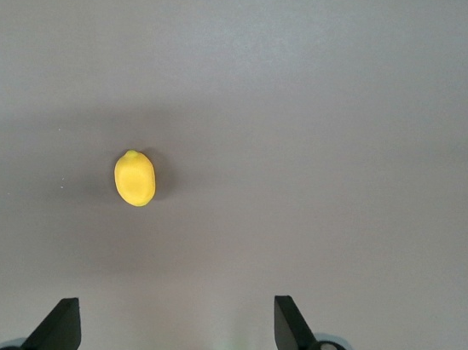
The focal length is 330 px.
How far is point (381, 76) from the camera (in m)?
0.506
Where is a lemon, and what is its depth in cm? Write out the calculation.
Location: (135, 175)
Opposite edges: (134, 151), (134, 205)
Span in pixels = 205 − 151 = 54 px
Physical span ≈ 8.6 cm
Distance = focal length × physical span ÷ span in pixels = 330 × 8.6 ÷ 54 = 52.6 cm
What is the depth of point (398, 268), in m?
0.618
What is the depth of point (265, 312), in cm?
64.9
